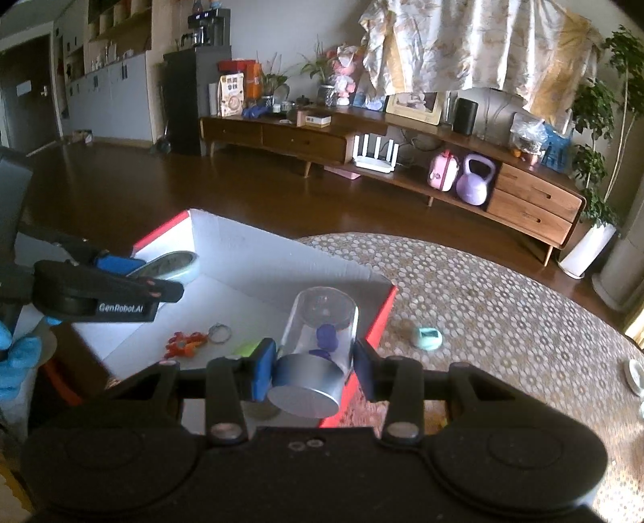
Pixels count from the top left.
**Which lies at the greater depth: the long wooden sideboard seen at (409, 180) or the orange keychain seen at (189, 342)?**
The long wooden sideboard.

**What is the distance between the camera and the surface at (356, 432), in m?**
Roughly 0.057 m.

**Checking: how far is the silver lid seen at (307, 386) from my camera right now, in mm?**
Roughly 109 mm.

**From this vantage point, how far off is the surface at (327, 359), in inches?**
Roughly 4.7 in.

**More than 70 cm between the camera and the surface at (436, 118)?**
Yes.

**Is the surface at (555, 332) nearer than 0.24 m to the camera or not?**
No.

